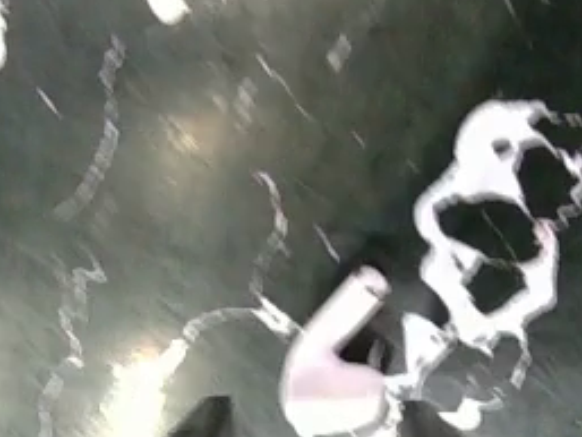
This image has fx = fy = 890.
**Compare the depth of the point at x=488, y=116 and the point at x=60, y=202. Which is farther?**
point at x=60, y=202

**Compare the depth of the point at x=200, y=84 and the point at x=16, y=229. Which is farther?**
point at x=16, y=229

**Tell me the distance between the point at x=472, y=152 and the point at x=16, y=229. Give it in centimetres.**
8.7

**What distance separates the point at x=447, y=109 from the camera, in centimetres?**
13.6

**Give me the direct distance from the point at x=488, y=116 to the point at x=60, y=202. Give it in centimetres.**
7.9

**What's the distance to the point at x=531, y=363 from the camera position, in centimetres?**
15.0

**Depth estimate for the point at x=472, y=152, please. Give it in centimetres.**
13.7

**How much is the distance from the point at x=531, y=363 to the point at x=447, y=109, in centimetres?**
4.7

